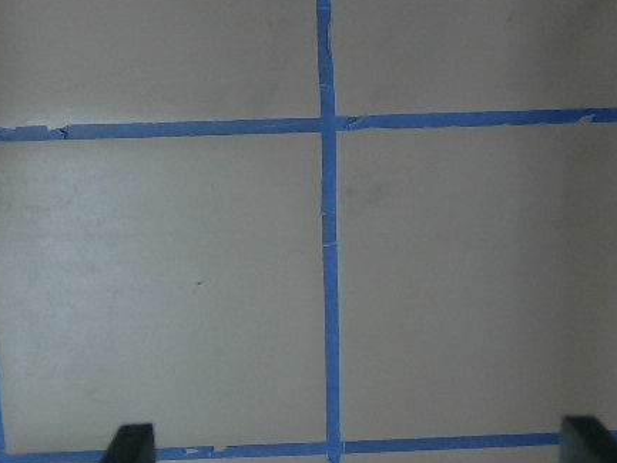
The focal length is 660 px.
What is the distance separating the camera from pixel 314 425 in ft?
1.63

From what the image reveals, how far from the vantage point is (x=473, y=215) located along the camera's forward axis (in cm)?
46.7

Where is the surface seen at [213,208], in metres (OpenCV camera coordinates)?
(-0.066, -0.016, 0.460)

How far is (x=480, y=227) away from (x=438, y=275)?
4.6 centimetres

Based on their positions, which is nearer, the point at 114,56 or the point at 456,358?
the point at 114,56

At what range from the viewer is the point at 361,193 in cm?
46.1

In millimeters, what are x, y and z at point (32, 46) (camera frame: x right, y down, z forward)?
(-183, -123, 433)

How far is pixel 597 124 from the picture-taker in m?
0.46

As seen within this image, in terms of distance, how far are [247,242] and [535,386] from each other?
0.24 m

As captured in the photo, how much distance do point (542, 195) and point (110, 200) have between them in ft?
0.99

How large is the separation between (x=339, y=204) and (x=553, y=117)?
0.519ft

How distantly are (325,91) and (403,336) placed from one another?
7.26 inches

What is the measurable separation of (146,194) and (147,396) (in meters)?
0.15

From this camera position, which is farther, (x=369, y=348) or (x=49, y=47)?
(x=369, y=348)

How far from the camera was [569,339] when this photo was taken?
0.49 m

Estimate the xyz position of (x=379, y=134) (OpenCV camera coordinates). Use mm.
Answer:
(49, -67, 452)

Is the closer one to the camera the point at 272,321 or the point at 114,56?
the point at 114,56

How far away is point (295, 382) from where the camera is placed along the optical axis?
0.49 meters

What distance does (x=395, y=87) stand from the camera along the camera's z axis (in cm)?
44.6

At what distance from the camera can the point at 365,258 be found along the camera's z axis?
471 mm

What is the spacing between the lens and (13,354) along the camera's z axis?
1.571 feet
